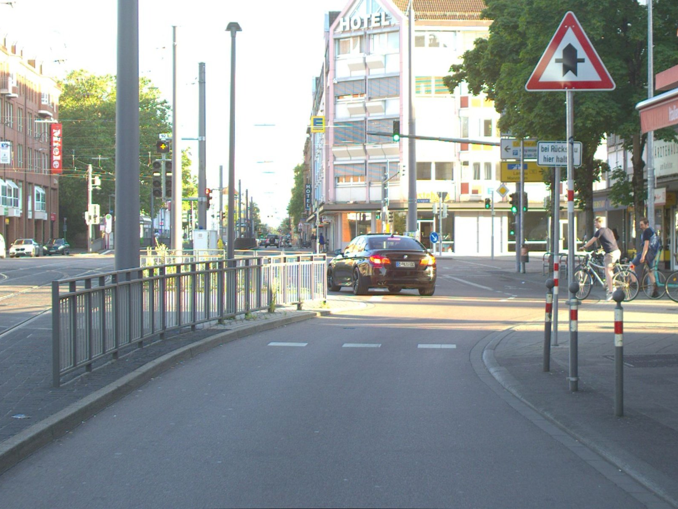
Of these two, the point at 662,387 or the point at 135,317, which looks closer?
the point at 662,387

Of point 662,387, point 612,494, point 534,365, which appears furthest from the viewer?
point 534,365

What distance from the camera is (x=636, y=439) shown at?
420 inches

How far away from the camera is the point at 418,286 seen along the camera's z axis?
33.9 meters

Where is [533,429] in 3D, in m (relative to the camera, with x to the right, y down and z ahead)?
(1.52, 1.36, 11.38)

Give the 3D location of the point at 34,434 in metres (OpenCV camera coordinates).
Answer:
(-2.12, 1.24, 10.07)

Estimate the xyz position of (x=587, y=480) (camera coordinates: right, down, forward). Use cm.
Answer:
(156, 141, 913)

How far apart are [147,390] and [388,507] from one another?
609 cm

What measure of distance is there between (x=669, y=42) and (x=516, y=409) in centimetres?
3028

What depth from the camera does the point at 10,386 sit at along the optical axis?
13510mm

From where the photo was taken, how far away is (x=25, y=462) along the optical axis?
942cm

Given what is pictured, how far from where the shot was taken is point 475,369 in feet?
54.6

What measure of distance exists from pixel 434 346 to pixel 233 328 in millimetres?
3095

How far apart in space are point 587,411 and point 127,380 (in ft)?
14.2

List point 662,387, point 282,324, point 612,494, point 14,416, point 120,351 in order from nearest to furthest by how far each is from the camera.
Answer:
point 612,494 < point 14,416 < point 662,387 < point 120,351 < point 282,324

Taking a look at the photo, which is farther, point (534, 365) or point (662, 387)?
point (534, 365)

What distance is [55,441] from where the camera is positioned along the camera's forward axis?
10232 mm

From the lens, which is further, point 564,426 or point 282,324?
point 282,324

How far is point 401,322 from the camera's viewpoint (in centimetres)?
2434

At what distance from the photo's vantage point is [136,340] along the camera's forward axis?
16.2 metres

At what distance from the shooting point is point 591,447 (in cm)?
1054

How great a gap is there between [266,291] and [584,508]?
1532 centimetres

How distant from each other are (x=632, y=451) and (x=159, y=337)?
863 cm
